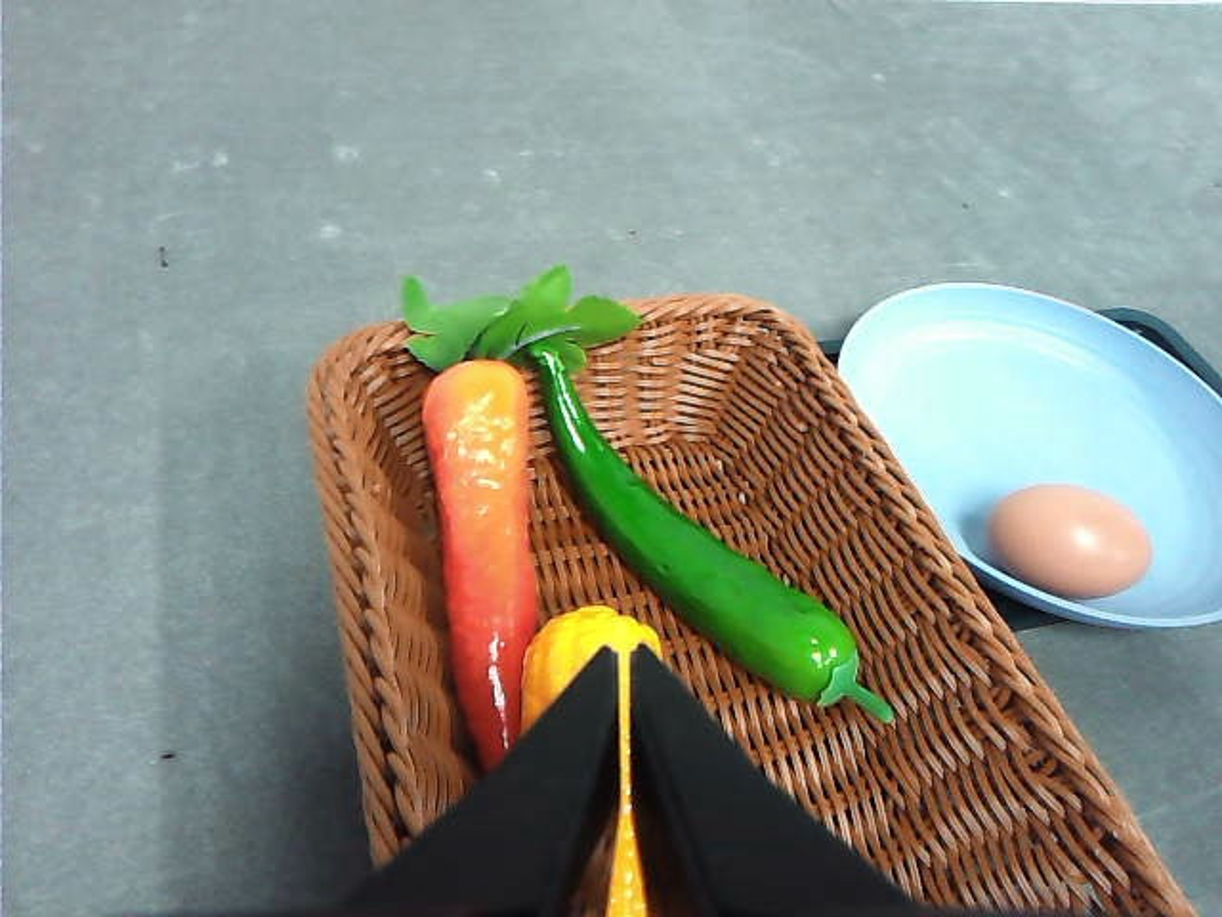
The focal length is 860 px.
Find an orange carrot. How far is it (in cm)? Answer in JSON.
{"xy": [478, 434], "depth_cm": 29.3}
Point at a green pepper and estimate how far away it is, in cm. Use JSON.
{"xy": [774, 629], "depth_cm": 28.8}
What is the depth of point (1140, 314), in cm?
51.0
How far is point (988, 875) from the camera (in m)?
0.263
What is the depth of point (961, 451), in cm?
41.6
